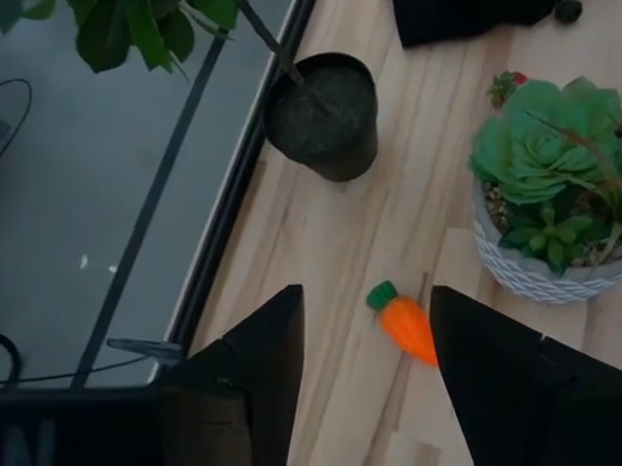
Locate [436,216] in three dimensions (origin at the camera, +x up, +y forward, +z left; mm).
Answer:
(17, 428, -130)

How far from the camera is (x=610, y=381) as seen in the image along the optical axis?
0.189ft

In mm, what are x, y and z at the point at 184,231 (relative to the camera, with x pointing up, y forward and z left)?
(7, 1644, 486)

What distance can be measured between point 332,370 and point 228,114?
1.52 metres

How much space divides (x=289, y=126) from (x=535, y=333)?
1.271 feet

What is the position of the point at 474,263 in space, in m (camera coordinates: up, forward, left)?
(-0.030, 0.399, -0.159)

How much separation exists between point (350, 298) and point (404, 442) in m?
0.14

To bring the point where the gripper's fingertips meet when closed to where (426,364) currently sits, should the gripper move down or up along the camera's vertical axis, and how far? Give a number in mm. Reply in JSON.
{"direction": "down", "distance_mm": 103}

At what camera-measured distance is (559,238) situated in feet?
0.85

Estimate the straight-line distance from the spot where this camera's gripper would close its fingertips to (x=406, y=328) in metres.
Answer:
0.28

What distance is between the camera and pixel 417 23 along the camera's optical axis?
0.50 metres

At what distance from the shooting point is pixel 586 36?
0.43 meters

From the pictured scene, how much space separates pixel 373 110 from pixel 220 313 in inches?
11.05

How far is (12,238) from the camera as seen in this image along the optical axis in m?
1.99

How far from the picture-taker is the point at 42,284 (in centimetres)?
183.3

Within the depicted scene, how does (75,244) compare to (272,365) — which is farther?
(75,244)

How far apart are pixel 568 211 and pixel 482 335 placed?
231 mm

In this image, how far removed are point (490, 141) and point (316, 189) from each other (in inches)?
9.50

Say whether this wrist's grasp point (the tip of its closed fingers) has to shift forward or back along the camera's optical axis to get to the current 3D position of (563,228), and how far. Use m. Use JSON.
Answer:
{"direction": "forward", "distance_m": 0.146}

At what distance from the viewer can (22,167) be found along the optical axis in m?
2.13

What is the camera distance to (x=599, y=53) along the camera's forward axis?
0.42 meters

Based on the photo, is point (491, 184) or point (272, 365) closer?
point (272, 365)

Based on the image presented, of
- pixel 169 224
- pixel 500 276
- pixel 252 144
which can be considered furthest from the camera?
pixel 169 224

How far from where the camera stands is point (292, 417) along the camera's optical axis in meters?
0.09

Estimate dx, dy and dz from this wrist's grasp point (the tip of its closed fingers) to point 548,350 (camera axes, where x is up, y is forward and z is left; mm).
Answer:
(0, -41, -24)

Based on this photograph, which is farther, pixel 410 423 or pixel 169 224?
pixel 169 224

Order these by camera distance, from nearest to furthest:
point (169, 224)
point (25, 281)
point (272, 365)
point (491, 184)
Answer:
point (272, 365)
point (491, 184)
point (169, 224)
point (25, 281)
